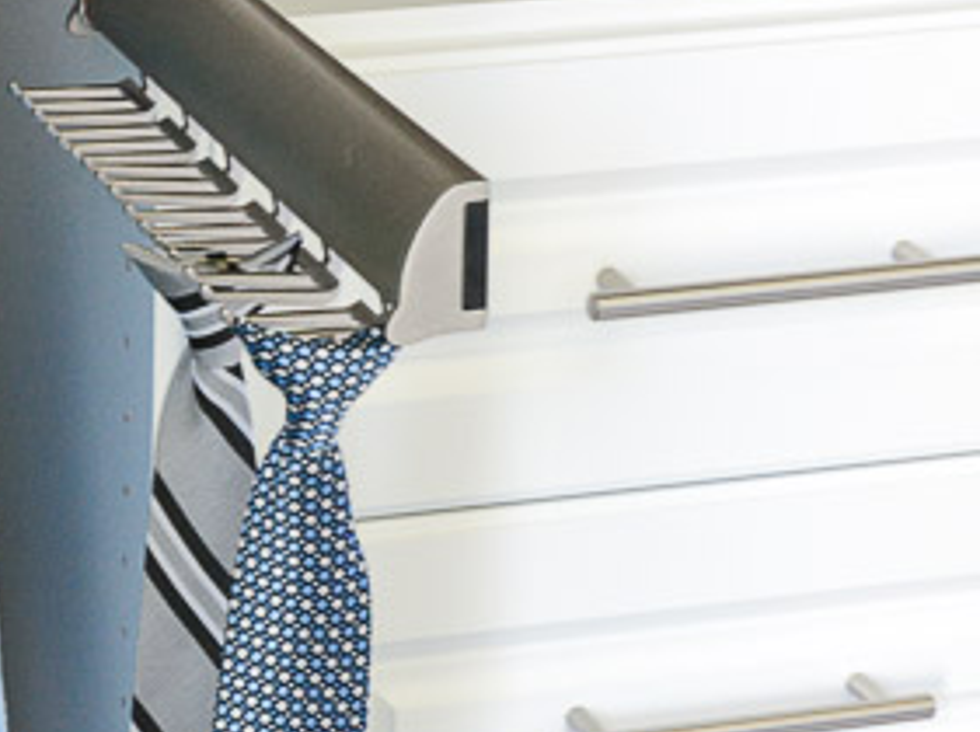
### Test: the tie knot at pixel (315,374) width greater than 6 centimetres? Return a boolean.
false

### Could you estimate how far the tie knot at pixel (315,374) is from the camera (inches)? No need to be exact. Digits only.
53

